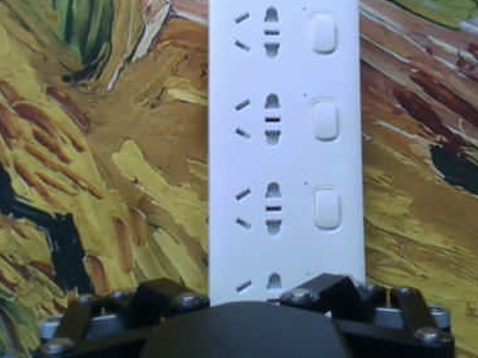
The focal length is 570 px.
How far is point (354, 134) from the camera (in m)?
0.25
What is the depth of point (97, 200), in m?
0.29
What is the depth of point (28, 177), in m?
0.29
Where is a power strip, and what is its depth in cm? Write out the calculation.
Location: (286, 219)
Edge pixels: (209, 135), (360, 135)
Size in the image = 360 - 209 = 151 px
True size ≈ 6.6 cm
Distance from the camera = focal length × true size / size in the image = 570 × 6.6 / 151 = 24.9 cm
